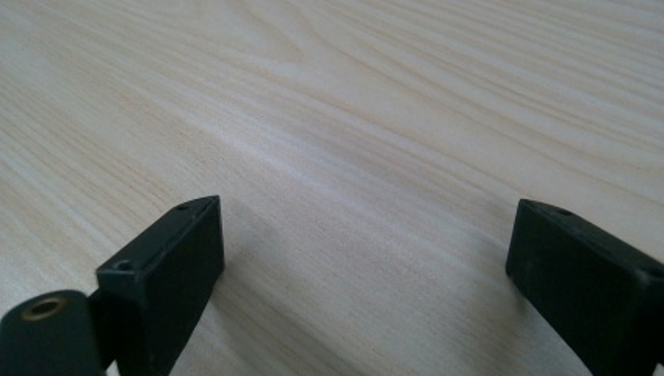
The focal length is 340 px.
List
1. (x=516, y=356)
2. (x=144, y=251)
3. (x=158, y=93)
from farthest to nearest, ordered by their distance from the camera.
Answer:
(x=158, y=93)
(x=516, y=356)
(x=144, y=251)

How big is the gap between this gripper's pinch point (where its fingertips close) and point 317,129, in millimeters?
34

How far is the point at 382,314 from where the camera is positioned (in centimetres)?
9.5

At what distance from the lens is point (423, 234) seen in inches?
4.17

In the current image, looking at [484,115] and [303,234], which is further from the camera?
[484,115]

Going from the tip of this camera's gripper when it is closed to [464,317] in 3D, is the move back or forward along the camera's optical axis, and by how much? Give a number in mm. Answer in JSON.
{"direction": "back", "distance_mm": 18}

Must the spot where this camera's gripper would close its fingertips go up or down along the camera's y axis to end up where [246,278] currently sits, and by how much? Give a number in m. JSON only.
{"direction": "down", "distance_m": 0.020}

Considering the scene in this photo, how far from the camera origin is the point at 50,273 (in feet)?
0.328

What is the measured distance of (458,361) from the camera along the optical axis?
0.089 metres

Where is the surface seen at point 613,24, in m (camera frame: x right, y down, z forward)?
(0.127, -0.074, 0.153)

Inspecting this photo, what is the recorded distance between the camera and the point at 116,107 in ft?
0.427

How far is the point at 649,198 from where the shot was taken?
111 mm

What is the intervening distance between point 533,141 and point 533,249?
0.201 ft

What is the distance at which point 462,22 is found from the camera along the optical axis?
0.506 ft

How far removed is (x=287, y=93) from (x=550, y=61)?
111 millimetres

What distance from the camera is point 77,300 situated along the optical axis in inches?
2.12

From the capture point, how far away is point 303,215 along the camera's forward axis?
0.109 metres

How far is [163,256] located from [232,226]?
0.047 meters

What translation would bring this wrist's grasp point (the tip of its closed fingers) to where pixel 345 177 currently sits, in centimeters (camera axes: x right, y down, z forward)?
(-0.4, -1.0, 0.3)

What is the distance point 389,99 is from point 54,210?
12.2 cm

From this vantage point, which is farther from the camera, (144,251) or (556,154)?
(556,154)

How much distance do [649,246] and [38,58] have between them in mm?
236

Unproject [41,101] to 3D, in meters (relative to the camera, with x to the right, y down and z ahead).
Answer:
(-0.113, -0.034, 0.132)

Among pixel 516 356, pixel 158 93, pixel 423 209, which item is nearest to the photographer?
pixel 516 356

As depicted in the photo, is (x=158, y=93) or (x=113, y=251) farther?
(x=158, y=93)

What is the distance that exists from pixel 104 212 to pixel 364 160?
8.7 cm

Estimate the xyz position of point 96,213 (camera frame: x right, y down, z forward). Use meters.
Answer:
(-0.076, 0.008, 0.109)
